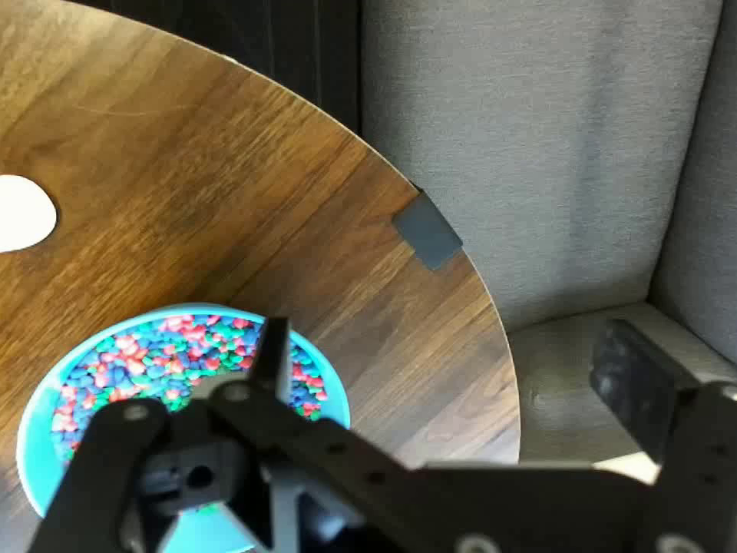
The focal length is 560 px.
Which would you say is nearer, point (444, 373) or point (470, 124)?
point (444, 373)

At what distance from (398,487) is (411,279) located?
294 mm

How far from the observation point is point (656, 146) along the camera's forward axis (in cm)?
112.7

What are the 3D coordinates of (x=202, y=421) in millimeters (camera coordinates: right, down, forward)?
(-34, 29, 112)

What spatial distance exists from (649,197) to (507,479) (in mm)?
1227

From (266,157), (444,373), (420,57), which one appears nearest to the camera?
(266,157)

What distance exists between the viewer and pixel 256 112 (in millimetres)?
302

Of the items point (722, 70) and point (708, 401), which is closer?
point (708, 401)

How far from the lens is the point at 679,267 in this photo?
1211mm

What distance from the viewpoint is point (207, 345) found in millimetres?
299

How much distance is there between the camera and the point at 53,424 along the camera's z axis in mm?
294

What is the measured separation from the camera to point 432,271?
14.80 inches

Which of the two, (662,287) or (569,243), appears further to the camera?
(662,287)

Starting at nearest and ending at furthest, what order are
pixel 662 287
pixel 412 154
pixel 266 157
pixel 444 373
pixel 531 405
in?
1. pixel 266 157
2. pixel 444 373
3. pixel 412 154
4. pixel 531 405
5. pixel 662 287

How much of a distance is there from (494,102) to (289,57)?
36.9cm

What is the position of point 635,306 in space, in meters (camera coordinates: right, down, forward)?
(0.593, 0.066, 1.297)

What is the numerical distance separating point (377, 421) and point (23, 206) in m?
0.27

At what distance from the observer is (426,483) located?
0.08 m

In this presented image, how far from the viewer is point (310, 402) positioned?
337 mm

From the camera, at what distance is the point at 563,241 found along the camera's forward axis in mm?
1162

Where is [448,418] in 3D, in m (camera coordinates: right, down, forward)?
(0.062, 0.110, 0.440)

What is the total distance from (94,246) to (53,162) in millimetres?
49

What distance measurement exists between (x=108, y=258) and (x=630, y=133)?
3.436ft
